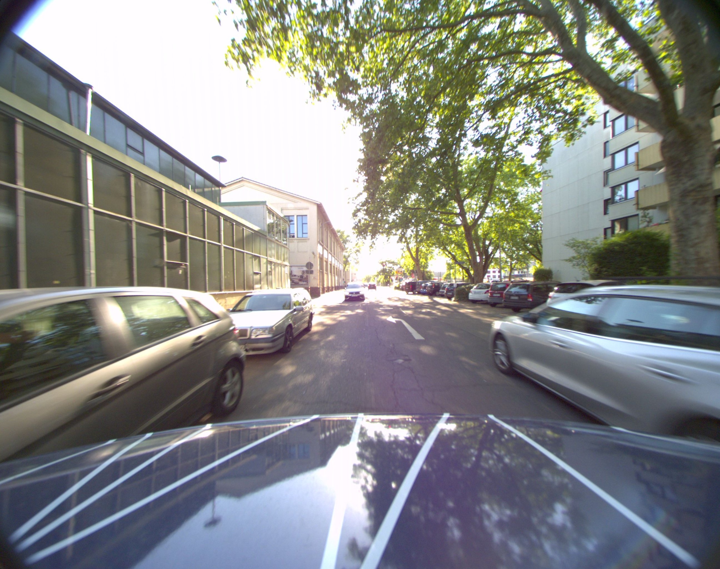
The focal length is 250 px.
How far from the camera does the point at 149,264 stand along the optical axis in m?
6.78

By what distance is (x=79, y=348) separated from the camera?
1.70 metres

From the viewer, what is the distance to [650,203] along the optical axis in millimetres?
17327

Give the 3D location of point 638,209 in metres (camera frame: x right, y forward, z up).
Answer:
(21.16, 19.29, 5.90)

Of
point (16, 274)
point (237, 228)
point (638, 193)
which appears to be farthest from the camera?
point (638, 193)

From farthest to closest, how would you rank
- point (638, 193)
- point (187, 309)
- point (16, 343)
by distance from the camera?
1. point (638, 193)
2. point (187, 309)
3. point (16, 343)

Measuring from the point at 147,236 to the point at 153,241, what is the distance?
0.74 feet

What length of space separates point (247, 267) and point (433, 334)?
955 cm

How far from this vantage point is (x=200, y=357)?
8.68 ft

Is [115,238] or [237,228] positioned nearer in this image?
[115,238]

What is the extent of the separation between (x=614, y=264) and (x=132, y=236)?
2073cm

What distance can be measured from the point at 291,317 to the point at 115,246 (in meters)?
4.31

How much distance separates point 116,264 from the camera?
588 cm

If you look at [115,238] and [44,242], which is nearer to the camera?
[44,242]

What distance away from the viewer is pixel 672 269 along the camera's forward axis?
6.34 metres

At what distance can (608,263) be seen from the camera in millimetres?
13949

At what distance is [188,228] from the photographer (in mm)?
8423

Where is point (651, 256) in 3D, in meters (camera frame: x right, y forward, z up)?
(14.41, 12.55, 1.55)

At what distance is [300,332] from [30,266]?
513 cm

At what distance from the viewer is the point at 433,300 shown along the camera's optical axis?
2150 cm

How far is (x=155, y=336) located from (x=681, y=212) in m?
10.6

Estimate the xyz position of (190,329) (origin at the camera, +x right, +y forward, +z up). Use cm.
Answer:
(-184, 272, -45)

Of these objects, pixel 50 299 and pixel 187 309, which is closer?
pixel 187 309
